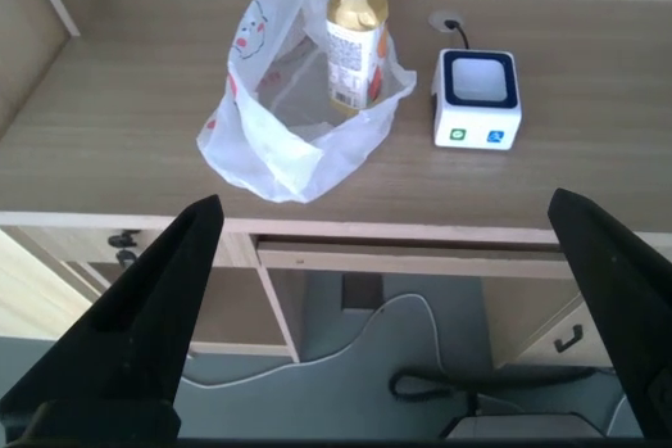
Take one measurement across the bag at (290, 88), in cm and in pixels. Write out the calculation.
Real size ≈ 18.8 cm
Endpoints: (228, 55), (383, 138)
Size in the image = √((383 − 228)² + (138 − 55)²) = 176 px
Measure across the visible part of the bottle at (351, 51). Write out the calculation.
Real size ≈ 6.7 cm
Endpoints: (328, 51), (386, 51)
Size in the image = 386 − 328 = 58 px
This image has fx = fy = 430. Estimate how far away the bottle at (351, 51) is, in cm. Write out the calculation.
Depth = focal length × real size ÷ size in the image = 430 × 6.7 ÷ 58 = 49.7 cm
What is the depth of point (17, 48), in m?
0.57
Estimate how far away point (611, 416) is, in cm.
100.9
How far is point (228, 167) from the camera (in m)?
0.45
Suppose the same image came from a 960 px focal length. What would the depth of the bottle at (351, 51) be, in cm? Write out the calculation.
Depth = focal length × real size ÷ size in the image = 960 × 6.7 ÷ 58 = 110.9 cm
